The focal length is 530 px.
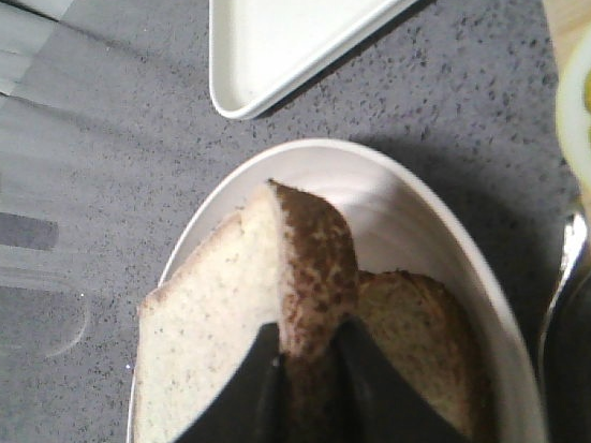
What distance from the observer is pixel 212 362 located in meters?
0.147

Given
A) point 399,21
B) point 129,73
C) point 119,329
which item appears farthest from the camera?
point 129,73

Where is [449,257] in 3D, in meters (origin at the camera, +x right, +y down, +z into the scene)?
(0.042, 0.010, 0.142)

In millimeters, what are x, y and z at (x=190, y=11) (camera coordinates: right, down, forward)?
(-72, -144, 363)

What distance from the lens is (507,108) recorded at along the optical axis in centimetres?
16.0

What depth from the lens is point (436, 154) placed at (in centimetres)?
17.6

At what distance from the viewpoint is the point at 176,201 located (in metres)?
0.313

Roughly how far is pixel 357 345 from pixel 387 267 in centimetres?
8.0

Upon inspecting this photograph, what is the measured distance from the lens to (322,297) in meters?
0.101

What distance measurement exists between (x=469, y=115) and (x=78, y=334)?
12.43 inches

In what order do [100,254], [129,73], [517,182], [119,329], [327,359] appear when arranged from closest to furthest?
[327,359] → [517,182] → [119,329] → [100,254] → [129,73]

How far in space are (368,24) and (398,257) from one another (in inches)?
3.65

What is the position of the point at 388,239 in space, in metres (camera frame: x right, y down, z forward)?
(0.031, 0.006, 0.175)

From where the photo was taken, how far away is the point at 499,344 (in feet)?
0.401

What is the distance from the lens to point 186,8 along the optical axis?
0.369 meters

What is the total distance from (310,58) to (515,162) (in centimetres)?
10.1

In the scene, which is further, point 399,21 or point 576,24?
point 399,21

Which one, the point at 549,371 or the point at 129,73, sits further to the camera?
the point at 129,73

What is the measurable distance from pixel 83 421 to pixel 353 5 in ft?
0.955

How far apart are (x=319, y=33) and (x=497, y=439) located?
182 mm

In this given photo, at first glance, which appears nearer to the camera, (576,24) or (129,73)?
(576,24)

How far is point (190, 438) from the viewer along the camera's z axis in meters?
0.073

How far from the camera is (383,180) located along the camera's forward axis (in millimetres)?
161
